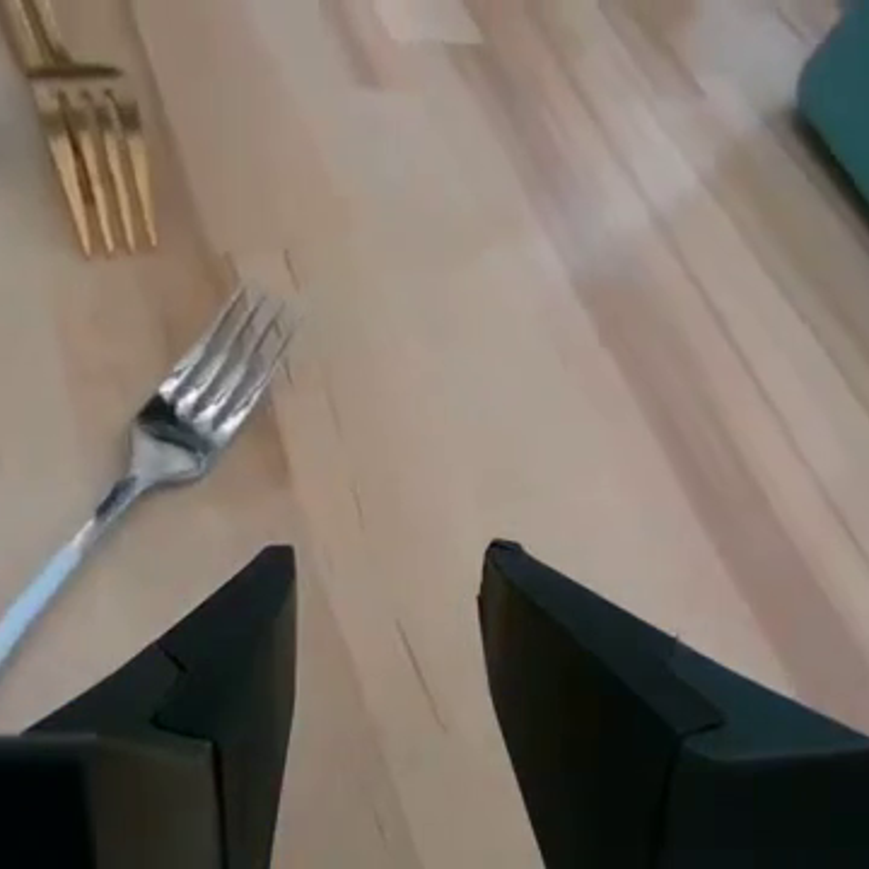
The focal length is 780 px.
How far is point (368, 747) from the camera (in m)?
0.163
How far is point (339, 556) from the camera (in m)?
0.182
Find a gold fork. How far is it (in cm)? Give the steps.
Pixel: (95, 131)
Endpoints: (46, 134), (135, 103)
Span in pixels = √((135 − 46)² + (134 − 103)²) = 94 px
Actual span ≈ 2.6 cm
Distance = focal length × actual span ÷ span in pixels = 780 × 2.6 ÷ 94 = 21.6 cm
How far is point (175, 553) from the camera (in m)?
0.172
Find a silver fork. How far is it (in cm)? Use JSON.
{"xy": [191, 418], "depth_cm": 18.5}
